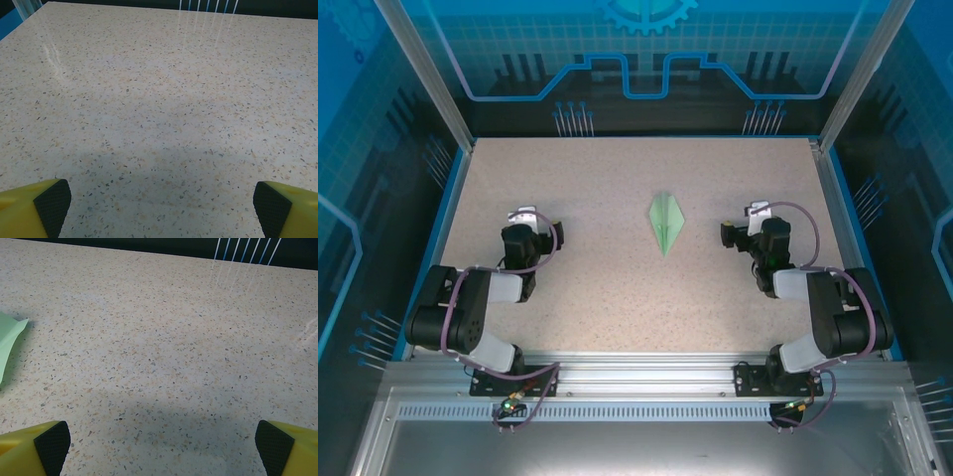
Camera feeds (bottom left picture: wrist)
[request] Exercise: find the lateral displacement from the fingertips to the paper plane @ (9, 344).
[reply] I'd say 17.4 cm to the left.
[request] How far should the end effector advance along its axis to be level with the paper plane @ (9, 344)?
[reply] 13.5 cm more.
